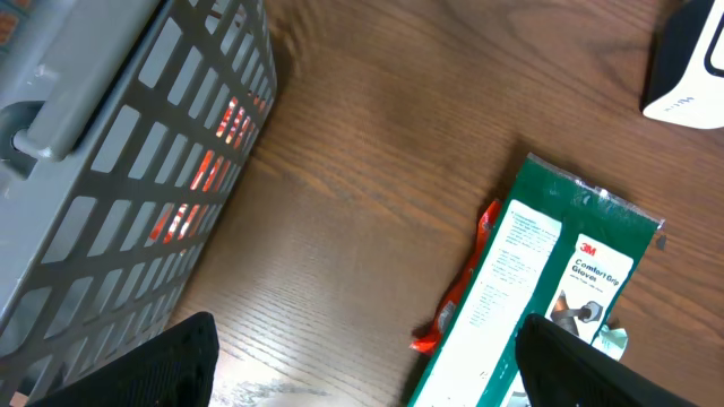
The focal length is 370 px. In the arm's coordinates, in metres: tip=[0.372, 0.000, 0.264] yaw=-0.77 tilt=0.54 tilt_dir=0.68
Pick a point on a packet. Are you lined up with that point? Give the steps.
Packet: at (425, 344)
Where the gripper would land: (344, 260)
Offset right in the picture ≈ 0.080 m
Offset up in the picture ≈ -0.081 m
Picture right, in the arm's axes = (cos(yaw), sin(yaw)) = (cos(-0.77), sin(-0.77)) = (0.718, -0.696)
Picture up, in the arm's axes = (-sin(yaw), cos(yaw)) = (0.696, 0.718)
Move = offset right × picture right + offset up × picture up = 0.080 × (0.718, -0.696) + (-0.081) × (0.696, 0.718) = (0.001, -0.114) m
New position = tip + move = (0.372, 0.000) + (0.001, -0.114) = (0.373, -0.114) m
Length of the move = √(0.001² + (-0.114)²) = 0.114 m
Lined up (within 0.02 m)? 0.114 ≥ 0.02, so no
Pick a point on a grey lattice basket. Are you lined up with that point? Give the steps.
Grey lattice basket: at (111, 208)
Where the gripper would land: (344, 260)
Offset right in the picture ≈ -0.105 m
Offset up in the picture ≈ 0.036 m
Picture right, in the arm's axes = (cos(yaw), sin(yaw)) = (cos(-0.77), sin(-0.77)) = (0.718, -0.696)
Picture up, in the arm's axes = (-sin(yaw), cos(yaw)) = (0.696, 0.718)
Move = offset right × picture right + offset up × picture up = -0.105 × (0.718, -0.696) + 0.036 × (0.696, 0.718) = (-0.050, 0.099) m
New position = tip + move = (0.372, 0.000) + (-0.050, 0.099) = (0.322, 0.099) m
Length of the move = √((-0.050)² + 0.099²) = 0.111 m
Lined up (within 0.02 m)? 0.111 ≥ 0.02, so no
